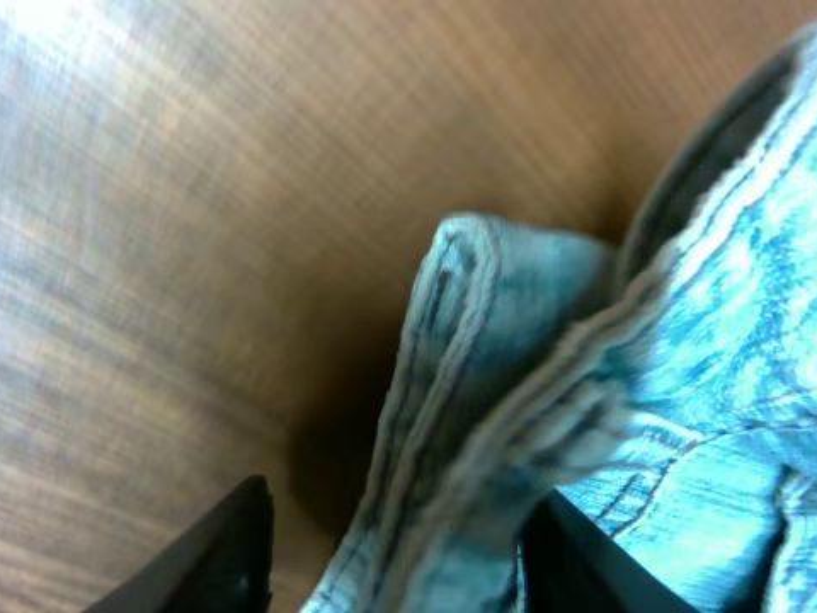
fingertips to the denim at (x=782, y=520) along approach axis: 0.022 m
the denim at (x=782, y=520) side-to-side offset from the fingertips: right by 0.089 m
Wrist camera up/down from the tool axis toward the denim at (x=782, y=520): down
